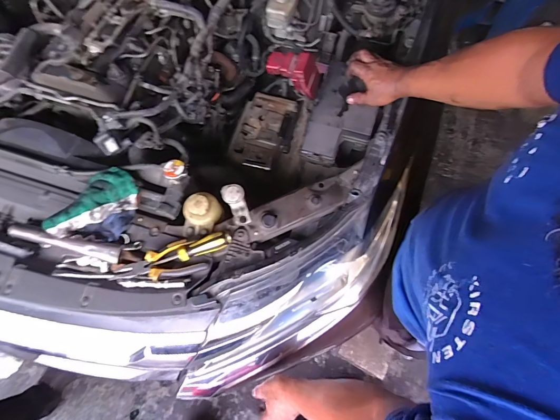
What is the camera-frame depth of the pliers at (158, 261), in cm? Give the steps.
Opposite edges: (109, 268), (221, 248)
True size across the line of sight ≈ 22.7 cm
Size in pixels = √((221 − 109)² + (268 − 248)²) = 114 px
Focal length ≈ 310 px
Depth = focal length × true size / size in pixels = 310 × 22.7 / 114 = 61.7 cm
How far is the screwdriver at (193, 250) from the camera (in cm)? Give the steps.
Opposite edges: (144, 260), (231, 239)
True size across the line of sight ≈ 17.6 cm
Size in pixels = √((231 − 144)² + (260 − 239)²) = 89 px
Depth = focal length × true size / size in pixels = 310 × 17.6 / 89 = 61.3 cm
